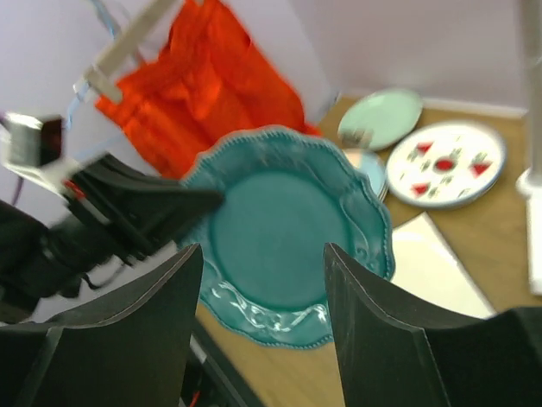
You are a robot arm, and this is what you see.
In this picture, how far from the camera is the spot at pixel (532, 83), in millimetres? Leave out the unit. 392
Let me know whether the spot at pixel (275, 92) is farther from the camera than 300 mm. Yep.
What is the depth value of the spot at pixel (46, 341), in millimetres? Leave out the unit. 49
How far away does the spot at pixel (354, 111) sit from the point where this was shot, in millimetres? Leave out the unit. 874
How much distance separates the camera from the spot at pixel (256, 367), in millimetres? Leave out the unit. 604
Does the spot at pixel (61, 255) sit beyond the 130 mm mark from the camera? Yep.
